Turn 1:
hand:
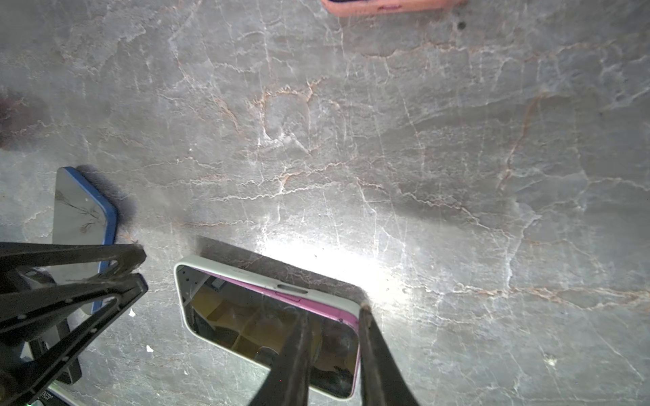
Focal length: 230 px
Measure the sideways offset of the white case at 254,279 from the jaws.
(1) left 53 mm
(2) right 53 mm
1
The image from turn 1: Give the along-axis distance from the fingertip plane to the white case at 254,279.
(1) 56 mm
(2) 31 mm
1
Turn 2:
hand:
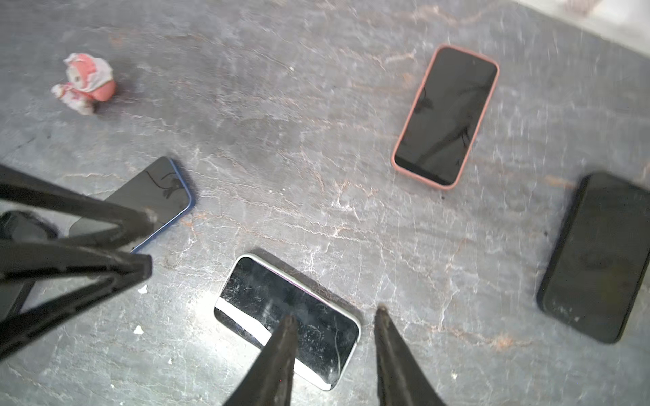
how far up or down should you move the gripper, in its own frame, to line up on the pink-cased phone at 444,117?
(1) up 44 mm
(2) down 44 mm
1
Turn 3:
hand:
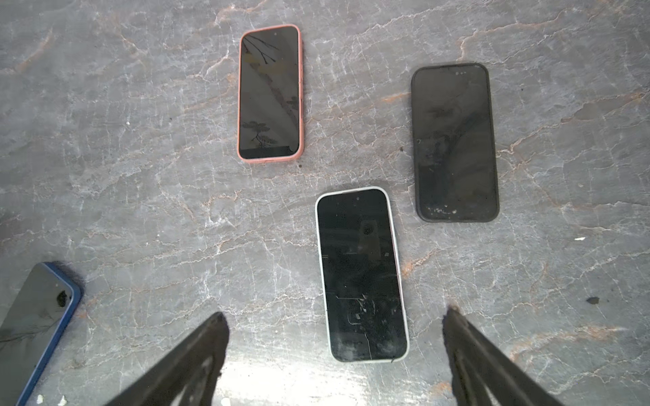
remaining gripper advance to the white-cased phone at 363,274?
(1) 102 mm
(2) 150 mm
1
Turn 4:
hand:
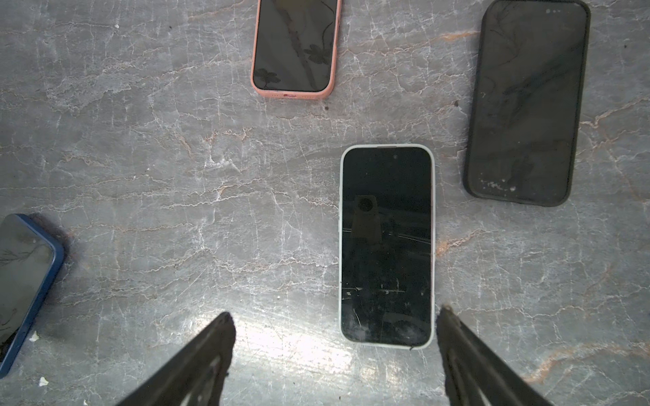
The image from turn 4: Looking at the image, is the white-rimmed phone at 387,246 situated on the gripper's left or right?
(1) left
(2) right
2
